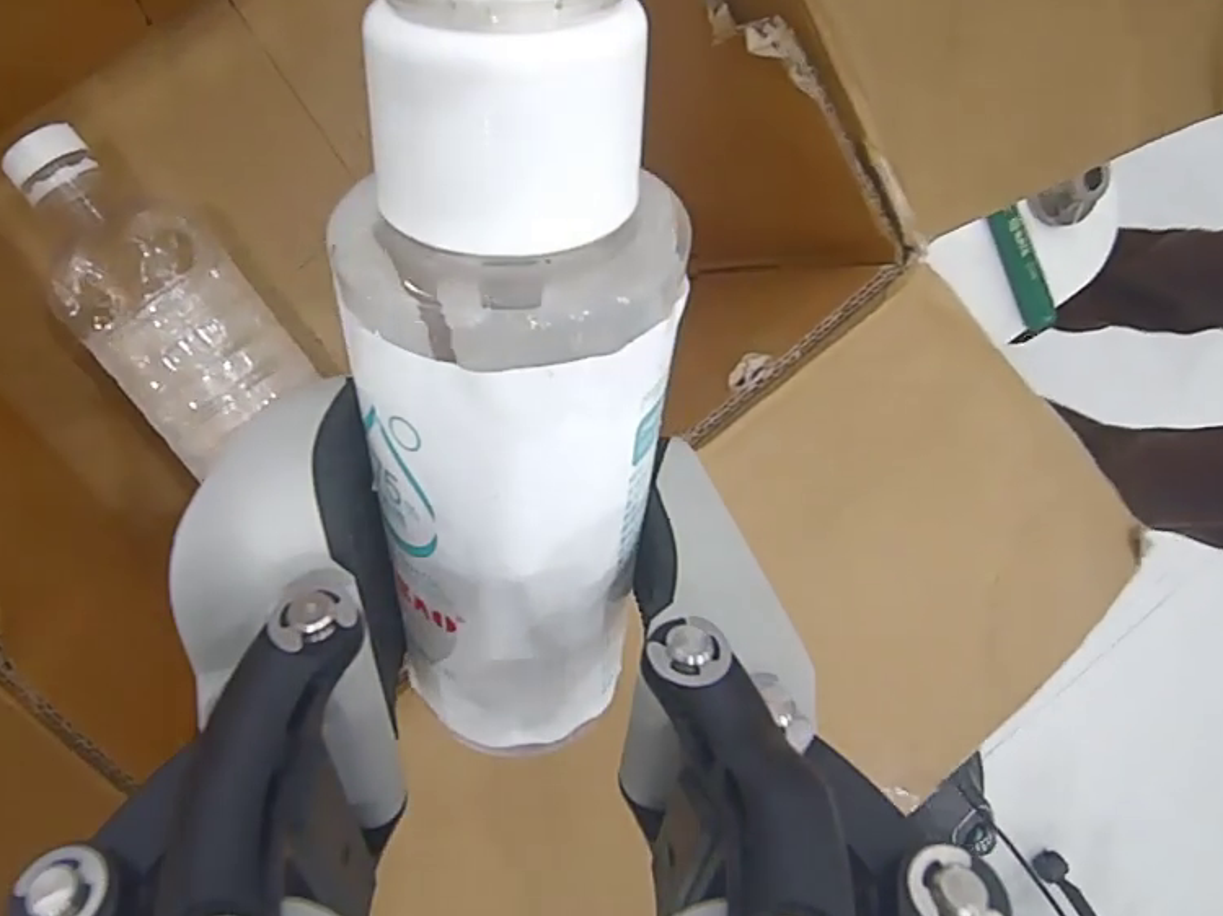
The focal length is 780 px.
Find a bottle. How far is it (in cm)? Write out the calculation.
Pixel: (145, 289)
Endpoints: (77, 336), (203, 230)
Span in pixels = √((203 − 77)² + (336 − 230)²) = 165 px
Physical span ≈ 6.5 cm
Depth = focal length × physical span ÷ span in pixels = 780 × 6.5 ÷ 165 = 30.7 cm
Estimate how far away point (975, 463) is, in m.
0.243
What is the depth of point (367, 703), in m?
0.092
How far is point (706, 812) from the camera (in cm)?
8.0
